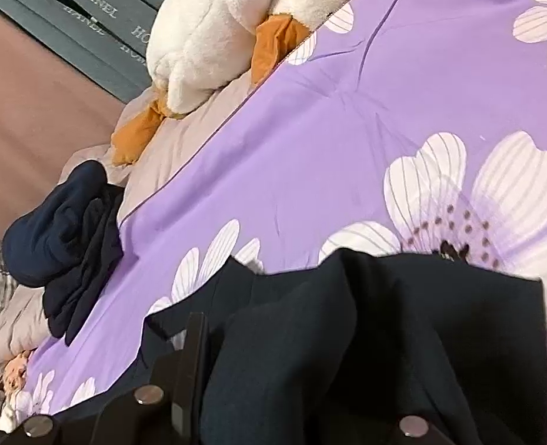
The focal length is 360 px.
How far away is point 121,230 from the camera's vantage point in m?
0.56

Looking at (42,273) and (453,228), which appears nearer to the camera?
(453,228)

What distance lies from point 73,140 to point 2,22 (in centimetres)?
53.9

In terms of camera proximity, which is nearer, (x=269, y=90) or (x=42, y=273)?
(x=269, y=90)

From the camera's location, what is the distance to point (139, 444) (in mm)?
62

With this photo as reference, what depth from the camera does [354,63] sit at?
1.328 feet

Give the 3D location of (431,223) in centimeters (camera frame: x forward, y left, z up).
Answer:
(24.4, -11.5, 0.0)

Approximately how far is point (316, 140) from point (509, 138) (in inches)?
8.86

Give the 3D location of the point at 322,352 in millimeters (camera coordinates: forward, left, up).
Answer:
(87, -13, -33)

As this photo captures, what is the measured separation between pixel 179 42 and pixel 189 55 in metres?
0.03

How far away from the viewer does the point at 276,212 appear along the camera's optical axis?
39.0cm

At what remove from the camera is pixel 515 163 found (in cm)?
21.1

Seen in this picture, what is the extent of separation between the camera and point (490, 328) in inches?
6.49

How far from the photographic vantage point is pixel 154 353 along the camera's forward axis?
358 mm

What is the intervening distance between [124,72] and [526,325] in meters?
1.21

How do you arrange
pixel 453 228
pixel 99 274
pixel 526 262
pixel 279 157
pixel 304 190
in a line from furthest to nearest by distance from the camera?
pixel 99 274 > pixel 279 157 > pixel 304 190 > pixel 453 228 > pixel 526 262

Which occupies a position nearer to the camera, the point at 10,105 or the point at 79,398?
the point at 79,398

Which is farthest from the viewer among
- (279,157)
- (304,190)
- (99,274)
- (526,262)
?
(99,274)

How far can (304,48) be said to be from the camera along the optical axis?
0.43 m

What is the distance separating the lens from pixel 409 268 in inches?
8.38

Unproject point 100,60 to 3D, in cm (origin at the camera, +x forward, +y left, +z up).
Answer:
(99.2, 54.3, 53.5)

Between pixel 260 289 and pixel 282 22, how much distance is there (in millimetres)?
369

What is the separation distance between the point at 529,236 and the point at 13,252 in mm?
811
